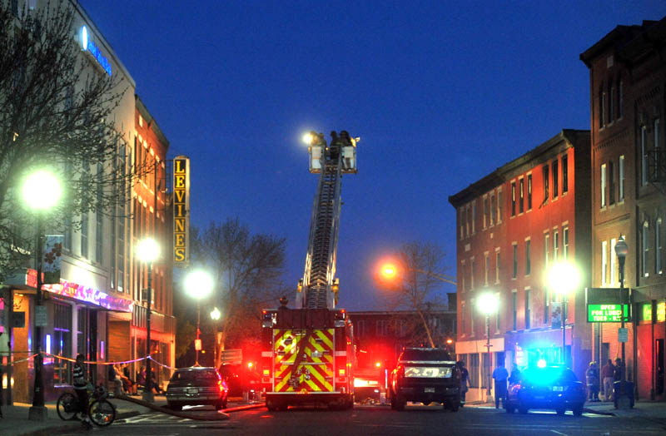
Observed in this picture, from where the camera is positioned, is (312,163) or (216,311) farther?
(216,311)

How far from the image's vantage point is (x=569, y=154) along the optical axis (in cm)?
5766

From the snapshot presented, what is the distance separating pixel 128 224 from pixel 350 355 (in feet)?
74.5

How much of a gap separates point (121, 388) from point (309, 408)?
12828 mm

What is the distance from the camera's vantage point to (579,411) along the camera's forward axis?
33.3 m

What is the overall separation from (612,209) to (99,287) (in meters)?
22.0

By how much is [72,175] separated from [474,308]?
168 feet

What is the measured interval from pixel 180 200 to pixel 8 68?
3710 cm

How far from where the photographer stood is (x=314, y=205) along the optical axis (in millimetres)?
45219

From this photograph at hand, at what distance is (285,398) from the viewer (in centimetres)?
3456

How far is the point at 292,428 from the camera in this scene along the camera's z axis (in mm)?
24781

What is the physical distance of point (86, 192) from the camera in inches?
1118

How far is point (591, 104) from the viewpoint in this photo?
5281 cm

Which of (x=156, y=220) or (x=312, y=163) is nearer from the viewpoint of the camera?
(x=312, y=163)

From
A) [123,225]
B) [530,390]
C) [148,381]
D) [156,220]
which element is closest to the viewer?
[530,390]

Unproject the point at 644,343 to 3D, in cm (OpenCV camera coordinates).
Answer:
(1226, 493, 4562)

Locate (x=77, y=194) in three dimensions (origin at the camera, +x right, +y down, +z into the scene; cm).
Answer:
(-617, -57, 2798)

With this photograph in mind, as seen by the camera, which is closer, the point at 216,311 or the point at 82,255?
the point at 82,255

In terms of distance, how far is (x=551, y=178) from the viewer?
6056cm

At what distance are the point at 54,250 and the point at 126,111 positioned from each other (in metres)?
23.3

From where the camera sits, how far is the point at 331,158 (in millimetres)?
47281

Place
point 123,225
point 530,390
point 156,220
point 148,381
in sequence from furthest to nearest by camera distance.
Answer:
point 156,220, point 123,225, point 148,381, point 530,390

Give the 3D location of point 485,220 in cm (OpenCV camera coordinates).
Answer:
(970, 13, 7369)
